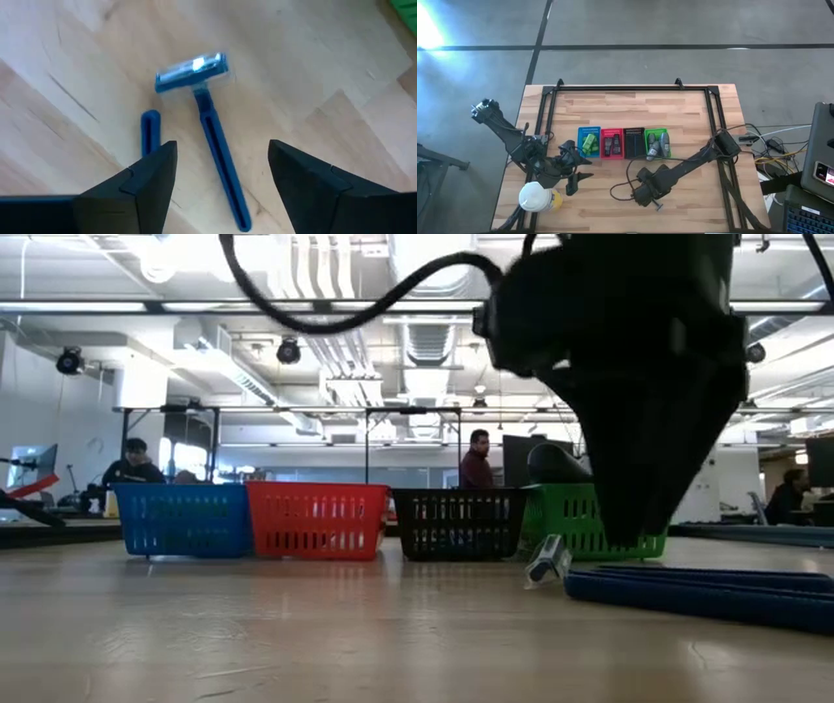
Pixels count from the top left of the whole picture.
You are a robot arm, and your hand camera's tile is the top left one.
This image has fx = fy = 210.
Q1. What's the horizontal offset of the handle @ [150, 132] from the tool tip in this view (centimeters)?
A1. left by 4.4

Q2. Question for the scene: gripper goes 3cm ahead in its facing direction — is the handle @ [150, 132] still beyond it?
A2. no

